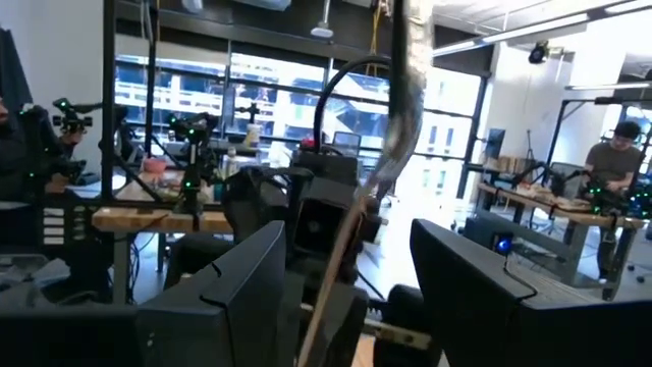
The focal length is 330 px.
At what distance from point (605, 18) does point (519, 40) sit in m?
1.03

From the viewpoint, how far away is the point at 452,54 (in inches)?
204.81

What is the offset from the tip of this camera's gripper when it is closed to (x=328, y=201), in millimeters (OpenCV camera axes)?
(-7, -5, 113)

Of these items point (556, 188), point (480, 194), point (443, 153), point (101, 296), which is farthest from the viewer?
point (443, 153)

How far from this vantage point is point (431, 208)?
198.01 inches

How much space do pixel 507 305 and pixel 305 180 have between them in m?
0.22

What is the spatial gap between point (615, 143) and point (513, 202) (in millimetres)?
1008

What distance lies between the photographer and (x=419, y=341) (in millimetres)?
215

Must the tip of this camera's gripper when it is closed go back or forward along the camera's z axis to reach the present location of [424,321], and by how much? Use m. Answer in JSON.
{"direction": "forward", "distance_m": 0.108}

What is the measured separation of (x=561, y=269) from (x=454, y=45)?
140.28 inches

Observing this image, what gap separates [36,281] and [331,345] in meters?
2.36

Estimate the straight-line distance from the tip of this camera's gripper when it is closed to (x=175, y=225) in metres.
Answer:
1.53

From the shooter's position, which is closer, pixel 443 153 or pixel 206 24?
pixel 206 24

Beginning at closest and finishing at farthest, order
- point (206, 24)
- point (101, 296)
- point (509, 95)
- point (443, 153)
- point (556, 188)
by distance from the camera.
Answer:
point (101, 296) → point (556, 188) → point (206, 24) → point (509, 95) → point (443, 153)

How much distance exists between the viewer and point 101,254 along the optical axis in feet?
5.17

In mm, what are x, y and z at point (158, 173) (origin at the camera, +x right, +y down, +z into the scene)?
(-1055, -47, 2118)

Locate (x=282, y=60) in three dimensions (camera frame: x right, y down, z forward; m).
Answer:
(-0.567, -1.664, 4.597)

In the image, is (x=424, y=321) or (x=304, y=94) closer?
(x=424, y=321)

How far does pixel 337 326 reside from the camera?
18.3 cm

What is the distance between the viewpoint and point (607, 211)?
2.84m

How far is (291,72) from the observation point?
462.9cm

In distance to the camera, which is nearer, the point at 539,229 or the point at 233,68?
the point at 539,229

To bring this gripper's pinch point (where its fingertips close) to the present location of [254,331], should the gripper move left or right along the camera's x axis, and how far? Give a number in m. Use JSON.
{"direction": "left", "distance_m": 0.026}

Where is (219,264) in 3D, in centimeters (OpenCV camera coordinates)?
(-2.3, 1.8, 7.3)

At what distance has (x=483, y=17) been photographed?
15.534ft

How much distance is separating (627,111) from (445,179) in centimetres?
240.3

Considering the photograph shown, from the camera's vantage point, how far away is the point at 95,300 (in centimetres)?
170.2
